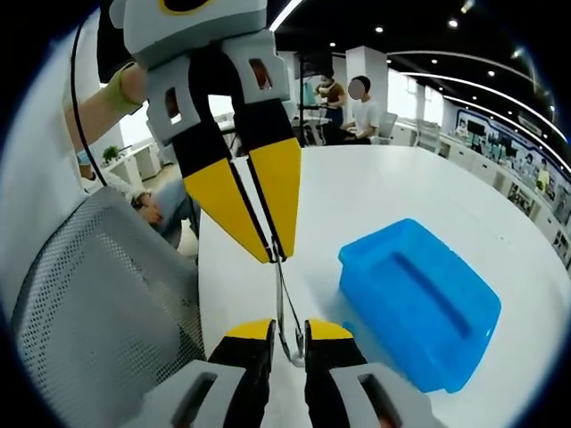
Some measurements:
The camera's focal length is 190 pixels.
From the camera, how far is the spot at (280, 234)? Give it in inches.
2.9 in

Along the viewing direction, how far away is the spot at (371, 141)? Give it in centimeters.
176.9 cm

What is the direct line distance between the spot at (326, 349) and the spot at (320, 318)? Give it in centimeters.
10.7 cm

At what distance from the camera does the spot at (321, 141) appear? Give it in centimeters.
211.6 cm

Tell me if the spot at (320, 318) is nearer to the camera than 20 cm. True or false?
true

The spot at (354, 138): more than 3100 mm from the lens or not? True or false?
false

